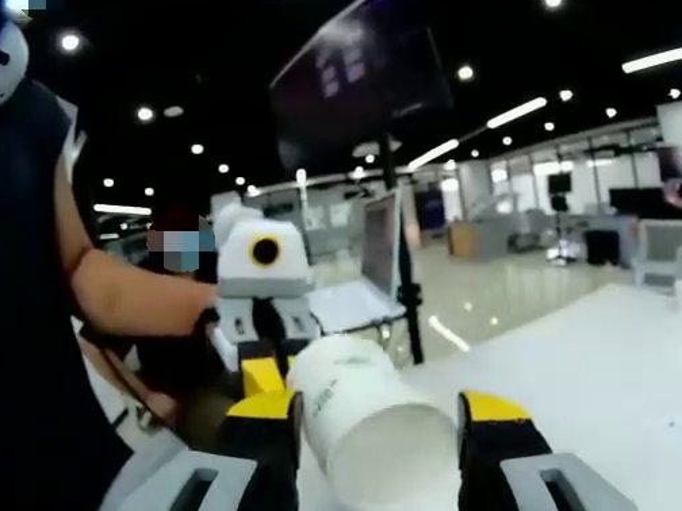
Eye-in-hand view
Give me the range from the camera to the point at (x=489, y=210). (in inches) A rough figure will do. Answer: 200
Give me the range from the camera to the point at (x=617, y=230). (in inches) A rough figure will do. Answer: 102
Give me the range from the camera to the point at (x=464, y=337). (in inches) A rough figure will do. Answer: 94
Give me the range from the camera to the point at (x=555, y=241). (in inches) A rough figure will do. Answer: 168
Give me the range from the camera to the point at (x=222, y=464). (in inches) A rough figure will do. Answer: 2
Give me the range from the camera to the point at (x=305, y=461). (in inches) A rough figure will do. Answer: 14
